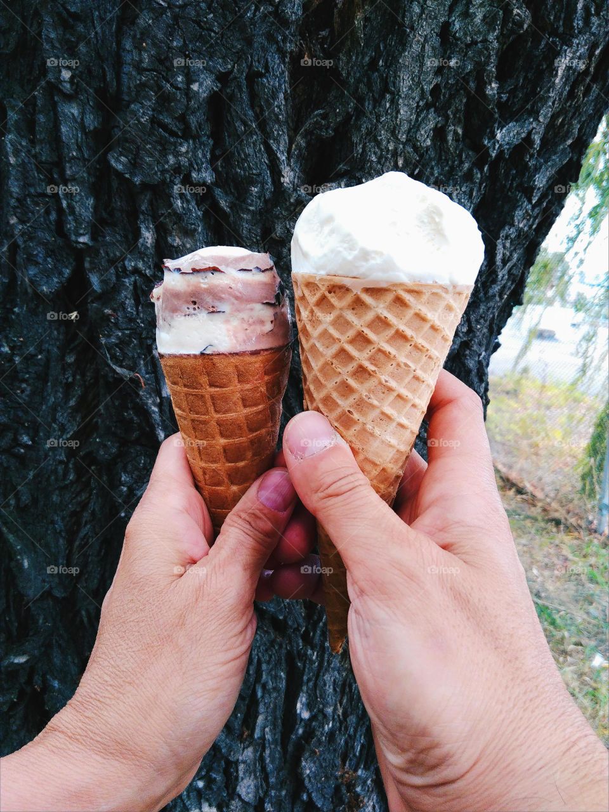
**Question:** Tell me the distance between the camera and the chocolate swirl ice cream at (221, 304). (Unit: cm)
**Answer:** The z-distance from the camera to the chocolate swirl ice cream at (221, 304) is 22.2 cm.

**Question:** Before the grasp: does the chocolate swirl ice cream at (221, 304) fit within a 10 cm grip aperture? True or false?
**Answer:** True.

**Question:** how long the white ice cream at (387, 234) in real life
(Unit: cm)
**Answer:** Lengthwise, the white ice cream at (387, 234) comes in at around 6.6 cm.

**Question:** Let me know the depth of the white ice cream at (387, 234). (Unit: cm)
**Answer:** The white ice cream at (387, 234) sits 20.5 cm from the camera.

